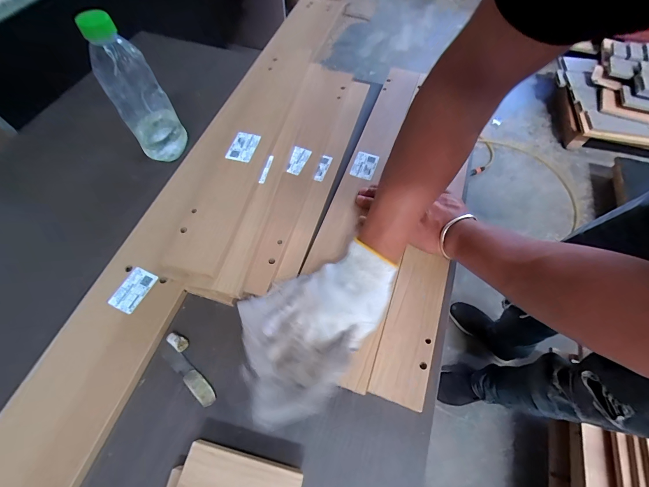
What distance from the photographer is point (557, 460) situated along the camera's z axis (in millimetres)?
741

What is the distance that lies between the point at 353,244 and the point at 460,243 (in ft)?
0.466

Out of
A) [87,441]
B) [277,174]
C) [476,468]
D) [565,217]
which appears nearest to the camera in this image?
[87,441]

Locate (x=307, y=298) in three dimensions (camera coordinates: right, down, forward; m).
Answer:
(-0.022, 0.070, 0.369)

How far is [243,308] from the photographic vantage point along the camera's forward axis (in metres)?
0.384

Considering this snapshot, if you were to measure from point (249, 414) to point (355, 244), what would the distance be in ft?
0.788

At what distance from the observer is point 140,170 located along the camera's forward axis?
55.5 centimetres

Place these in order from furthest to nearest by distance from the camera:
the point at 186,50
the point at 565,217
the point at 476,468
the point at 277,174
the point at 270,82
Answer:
the point at 565,217 → the point at 476,468 → the point at 186,50 → the point at 270,82 → the point at 277,174

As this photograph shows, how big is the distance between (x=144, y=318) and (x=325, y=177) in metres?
0.350

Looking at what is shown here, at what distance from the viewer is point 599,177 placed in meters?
1.308

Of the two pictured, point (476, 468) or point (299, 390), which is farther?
point (476, 468)

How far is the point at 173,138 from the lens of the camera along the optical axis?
1.693 feet

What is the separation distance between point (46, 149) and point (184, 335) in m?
0.484

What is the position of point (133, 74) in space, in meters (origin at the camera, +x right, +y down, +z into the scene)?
(-0.281, -0.249, 0.426)

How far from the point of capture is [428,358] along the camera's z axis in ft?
1.227

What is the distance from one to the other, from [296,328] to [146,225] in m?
0.266

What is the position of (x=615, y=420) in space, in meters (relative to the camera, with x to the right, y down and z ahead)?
(0.481, 0.291, 0.479)

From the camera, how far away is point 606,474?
65.8cm

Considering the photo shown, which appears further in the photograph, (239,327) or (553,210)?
(553,210)

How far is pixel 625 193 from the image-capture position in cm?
126.7

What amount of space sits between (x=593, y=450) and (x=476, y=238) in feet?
2.444

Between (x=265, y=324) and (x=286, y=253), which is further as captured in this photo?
(x=286, y=253)

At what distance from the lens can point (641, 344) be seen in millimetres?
180
